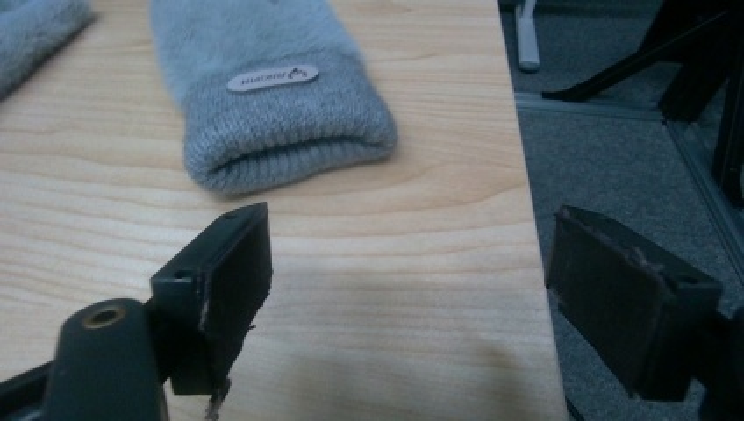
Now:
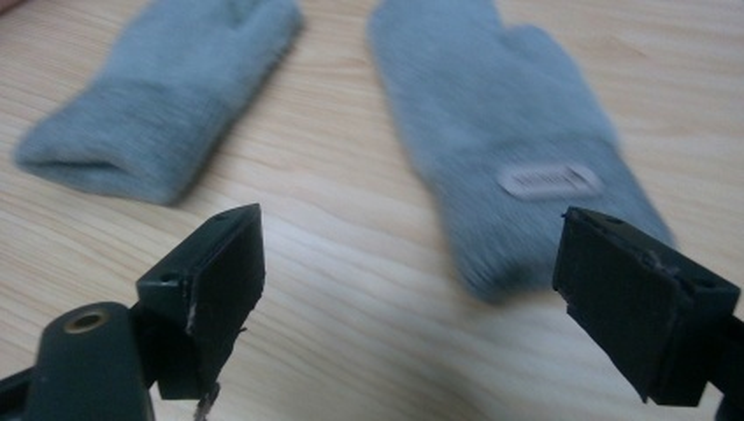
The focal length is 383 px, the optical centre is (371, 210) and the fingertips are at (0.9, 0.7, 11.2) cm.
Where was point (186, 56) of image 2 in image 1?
out of view
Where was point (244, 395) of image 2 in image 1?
out of view
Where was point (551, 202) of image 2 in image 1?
[266, 90]
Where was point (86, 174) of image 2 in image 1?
out of view
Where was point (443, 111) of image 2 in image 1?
[197, 50]
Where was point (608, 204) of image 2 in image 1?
[322, 86]
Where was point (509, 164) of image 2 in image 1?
[244, 73]
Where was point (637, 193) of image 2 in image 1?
[361, 82]
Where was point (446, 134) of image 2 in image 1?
[198, 68]
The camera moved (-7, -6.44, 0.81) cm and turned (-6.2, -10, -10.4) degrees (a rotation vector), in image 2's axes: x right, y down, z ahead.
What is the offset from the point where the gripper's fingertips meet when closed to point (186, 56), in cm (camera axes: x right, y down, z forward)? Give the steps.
Same point in image 1: out of view, so can't triangulate
Depth by eye ≈ 20.8 cm
Right of the camera = (x - centre x) · depth / focal length = (186 - 371) · 20.8 / 383 = -10.0 cm
Down from the camera = (y - centre y) · depth / focal length = (56 - 210) · 20.8 / 383 = -8.4 cm
From the fingertips = (right, down, depth) - fingertips = (-10.0, -8.4, 20.8) - (0.9, 0.7, 11.2) = (-10.9, -9.1, 9.6) cm
Would the fingertips close on that exact spot? no
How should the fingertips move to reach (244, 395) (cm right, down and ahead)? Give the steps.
Same point in image 1: out of view, so can't triangulate
Depth by eye ≈ 13.9 cm
Right of the camera = (x - centre x) · depth / focal length = (244 - 371) · 13.9 / 383 = -4.6 cm
Down from the camera = (y - centre y) · depth / focal length = (395 - 210) · 13.9 / 383 = 6.7 cm
From the fingertips = (right, down, depth) - fingertips = (-4.6, 6.7, 13.9) - (0.9, 0.7, 11.2) = (-5.5, 6.0, 2.7) cm
Would the fingertips close on that exact spot? no
